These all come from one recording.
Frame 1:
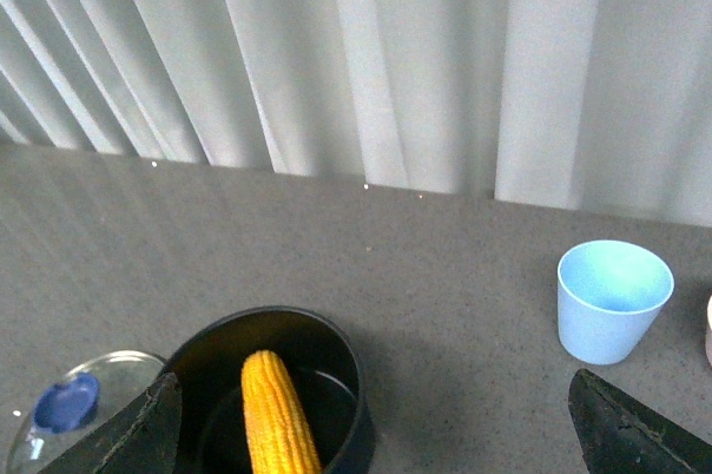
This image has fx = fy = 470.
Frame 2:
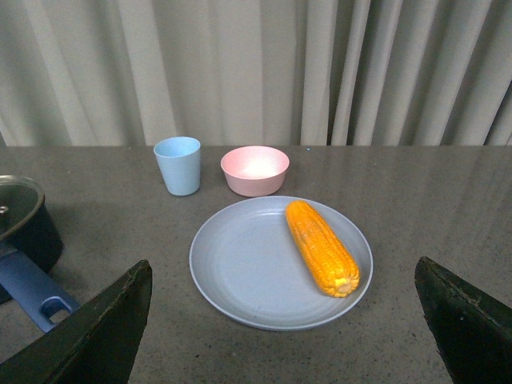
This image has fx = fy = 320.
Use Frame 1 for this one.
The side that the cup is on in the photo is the right.
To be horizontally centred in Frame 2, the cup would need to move right.
